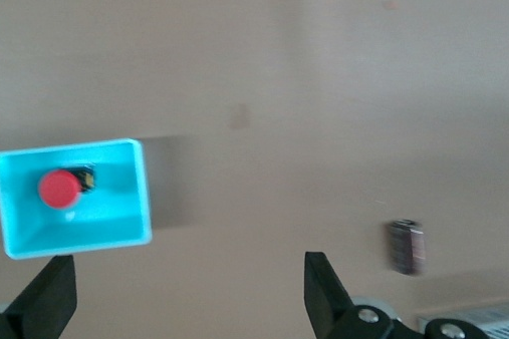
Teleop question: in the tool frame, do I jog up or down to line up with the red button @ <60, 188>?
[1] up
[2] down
2

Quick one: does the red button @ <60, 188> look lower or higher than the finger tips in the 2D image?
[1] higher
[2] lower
1

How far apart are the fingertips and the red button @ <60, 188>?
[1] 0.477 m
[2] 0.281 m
2

